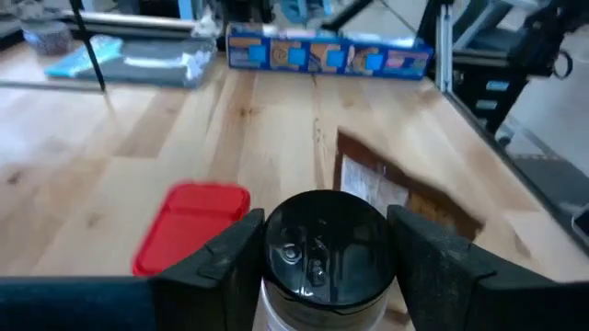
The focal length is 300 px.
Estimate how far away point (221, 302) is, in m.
0.064
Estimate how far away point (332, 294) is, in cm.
7.9
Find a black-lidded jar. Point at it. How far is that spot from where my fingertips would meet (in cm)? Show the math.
Where the fingertips would meet: pixel (324, 220), depth ≈ 11.0 cm
Black-lidded jar: pixel (328, 237), depth ≈ 9.0 cm
Forward = object depth − fingertip depth = 9.0 − 11.0 = -2.0 cm
Right of the fingertips ≈ -0.1 cm
Down from the fingertips ≈ 0.2 cm
Total distance = √(forward² + right² + down²) = √((-2.0)² + (-0.1)² + 0.2²) = 2.0 cm
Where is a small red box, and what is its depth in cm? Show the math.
Position in the image: (203, 207)
Edge pixels: (138, 252), (232, 184)
Span in the image = √((232 − 138)² + (252 − 184)²) = 116 px
Actual span ≈ 5.9 cm
Distance from the camera = focal length × actual span ÷ span in the image = 300 × 5.9 ÷ 116 = 15.3 cm
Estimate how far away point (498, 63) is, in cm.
59.6
